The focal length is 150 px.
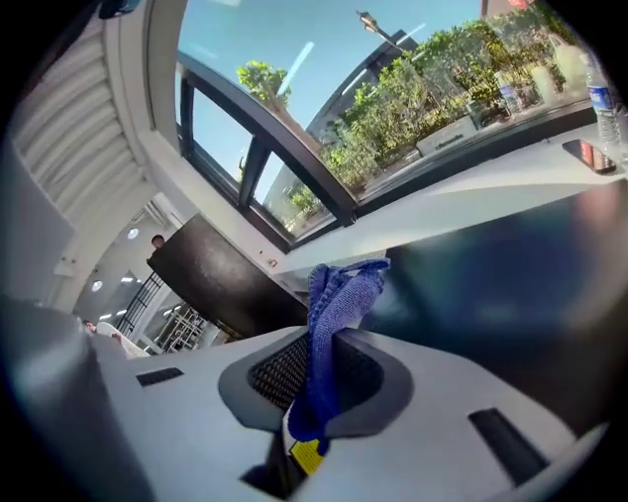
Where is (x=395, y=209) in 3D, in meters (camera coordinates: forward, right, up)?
(0.530, 0.319, 0.164)

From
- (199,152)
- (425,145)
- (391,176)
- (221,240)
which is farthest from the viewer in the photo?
(199,152)

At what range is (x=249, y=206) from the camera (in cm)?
138.3

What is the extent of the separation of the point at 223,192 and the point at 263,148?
80.6 cm

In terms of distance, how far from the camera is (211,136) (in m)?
0.851

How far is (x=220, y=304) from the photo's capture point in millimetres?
746

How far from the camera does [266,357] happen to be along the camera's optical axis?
0.062 metres

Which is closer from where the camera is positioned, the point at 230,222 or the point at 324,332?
the point at 324,332

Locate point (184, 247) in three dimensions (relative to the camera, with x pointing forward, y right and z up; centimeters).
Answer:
(67.4, -70.3, 2.2)

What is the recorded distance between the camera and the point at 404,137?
1.451ft

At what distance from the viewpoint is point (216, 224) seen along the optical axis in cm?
123.5

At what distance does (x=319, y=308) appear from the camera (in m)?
0.101

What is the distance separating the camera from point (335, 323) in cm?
9.5

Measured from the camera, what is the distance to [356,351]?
0.239 feet

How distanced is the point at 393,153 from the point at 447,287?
0.620m

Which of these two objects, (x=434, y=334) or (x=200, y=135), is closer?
(x=434, y=334)

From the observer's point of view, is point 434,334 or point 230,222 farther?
point 230,222

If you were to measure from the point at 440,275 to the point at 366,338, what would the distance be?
0.444 ft

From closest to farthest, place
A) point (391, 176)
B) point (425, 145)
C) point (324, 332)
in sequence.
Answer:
point (324, 332) < point (425, 145) < point (391, 176)

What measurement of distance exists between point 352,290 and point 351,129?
710 millimetres

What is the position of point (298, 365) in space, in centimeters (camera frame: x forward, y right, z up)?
(8.6, -1.1, -7.7)

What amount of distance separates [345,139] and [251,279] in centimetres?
88.5

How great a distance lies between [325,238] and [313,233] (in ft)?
0.516
